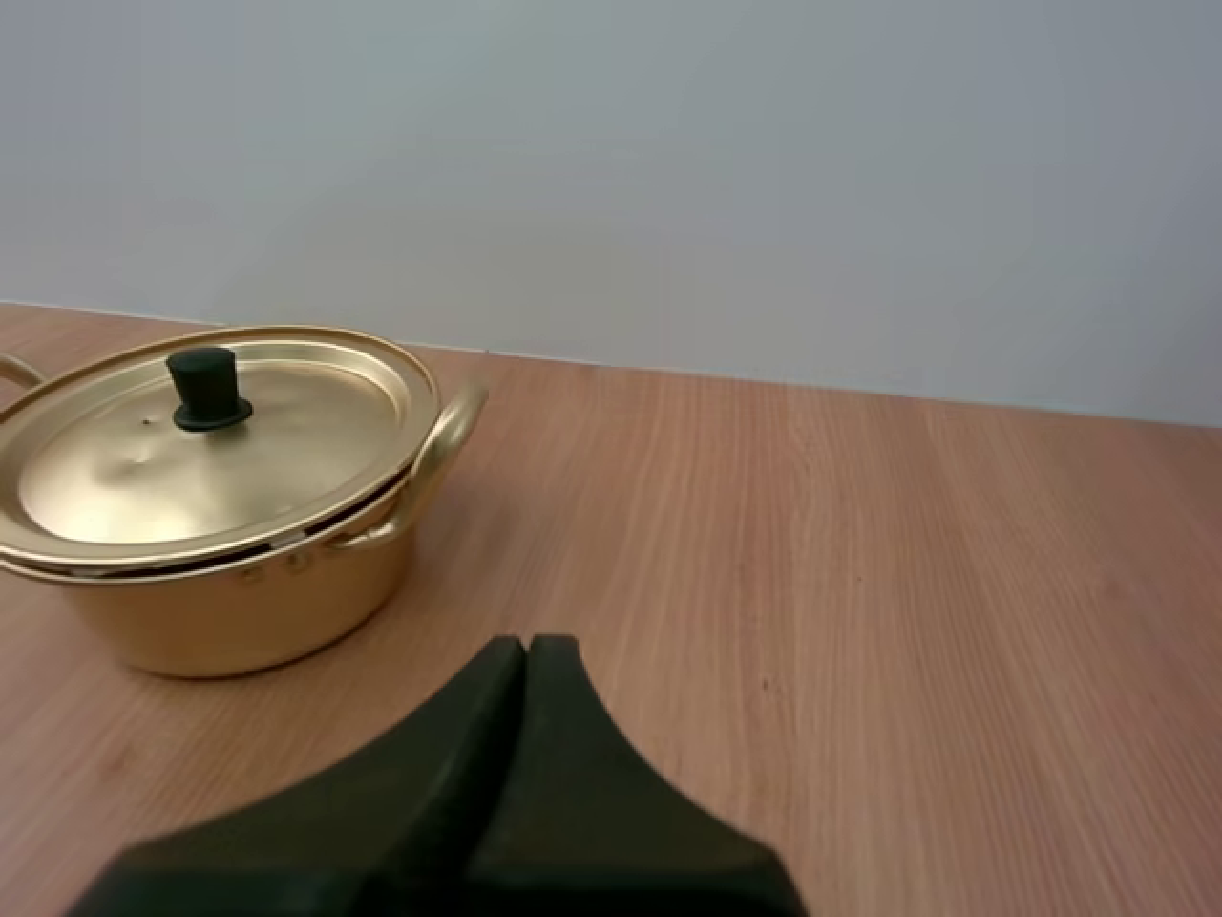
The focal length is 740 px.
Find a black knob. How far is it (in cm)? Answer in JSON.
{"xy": [205, 371], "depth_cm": 26.4}
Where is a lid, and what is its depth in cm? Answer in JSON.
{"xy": [197, 447], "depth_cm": 26.4}
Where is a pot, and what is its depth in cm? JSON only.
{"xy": [218, 491], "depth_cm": 24.8}
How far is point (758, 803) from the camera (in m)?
0.238
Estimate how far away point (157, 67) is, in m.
0.440
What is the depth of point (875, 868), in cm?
22.2
